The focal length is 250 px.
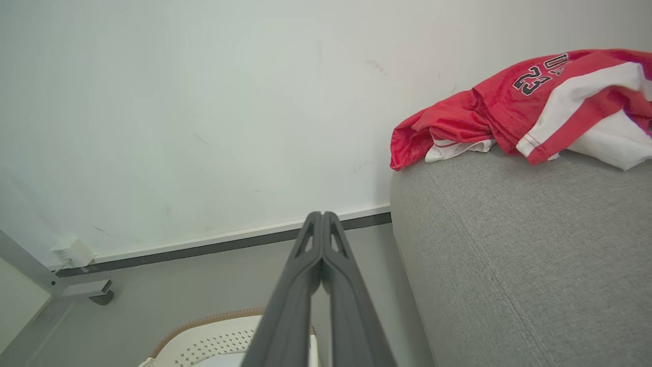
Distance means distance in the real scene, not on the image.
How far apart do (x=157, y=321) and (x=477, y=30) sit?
1.017 metres

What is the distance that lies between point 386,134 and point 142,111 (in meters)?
0.564

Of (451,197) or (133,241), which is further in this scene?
(133,241)

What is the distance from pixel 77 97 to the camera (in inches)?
20.67

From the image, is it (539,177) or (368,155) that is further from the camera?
(368,155)

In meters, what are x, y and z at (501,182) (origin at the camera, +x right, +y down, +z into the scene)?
(0.197, -0.024, 0.268)

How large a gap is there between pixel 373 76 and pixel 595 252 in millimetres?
464

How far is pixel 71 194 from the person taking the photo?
685mm

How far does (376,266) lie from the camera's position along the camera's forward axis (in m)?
0.639

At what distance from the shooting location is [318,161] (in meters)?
0.631

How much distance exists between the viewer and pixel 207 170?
64.4cm

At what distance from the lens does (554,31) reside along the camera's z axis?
45.2 cm

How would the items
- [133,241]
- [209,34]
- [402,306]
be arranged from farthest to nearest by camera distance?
[133,241] → [402,306] → [209,34]

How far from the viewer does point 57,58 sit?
0.477 meters

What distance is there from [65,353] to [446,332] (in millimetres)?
966

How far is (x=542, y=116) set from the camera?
22.9 cm

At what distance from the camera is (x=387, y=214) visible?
0.725 meters

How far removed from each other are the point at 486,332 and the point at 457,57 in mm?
512

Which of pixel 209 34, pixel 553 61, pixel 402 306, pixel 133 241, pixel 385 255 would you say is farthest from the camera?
pixel 133 241

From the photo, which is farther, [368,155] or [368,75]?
[368,155]

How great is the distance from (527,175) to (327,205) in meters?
0.500

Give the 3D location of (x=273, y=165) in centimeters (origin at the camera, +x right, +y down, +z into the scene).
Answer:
(-13.1, -9.7, 63.8)

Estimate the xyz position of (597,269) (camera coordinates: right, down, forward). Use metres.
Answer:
(0.203, 0.049, 0.171)
